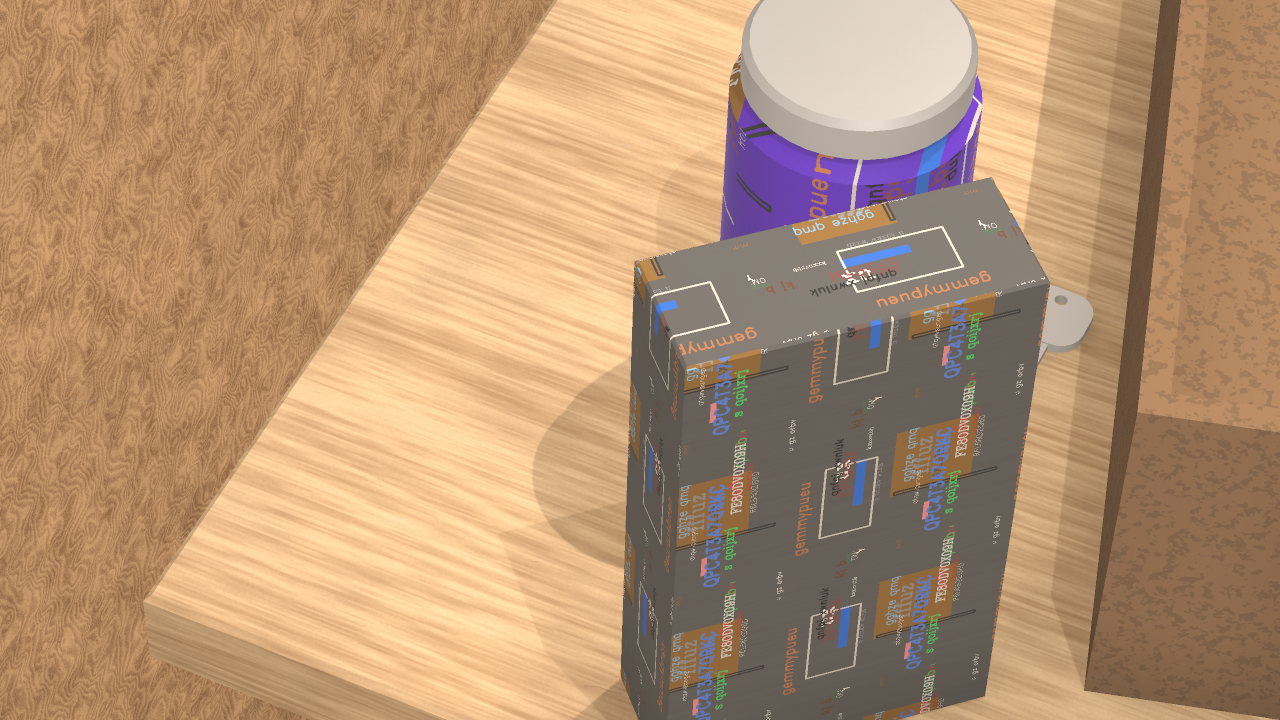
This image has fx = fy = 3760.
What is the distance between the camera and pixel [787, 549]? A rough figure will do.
It's about 0.96 m away.

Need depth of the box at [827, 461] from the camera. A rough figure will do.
0.94 m or so.

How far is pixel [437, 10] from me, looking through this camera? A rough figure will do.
Roughly 1.56 m from the viewpoint.

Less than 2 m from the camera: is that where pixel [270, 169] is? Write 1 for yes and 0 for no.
1

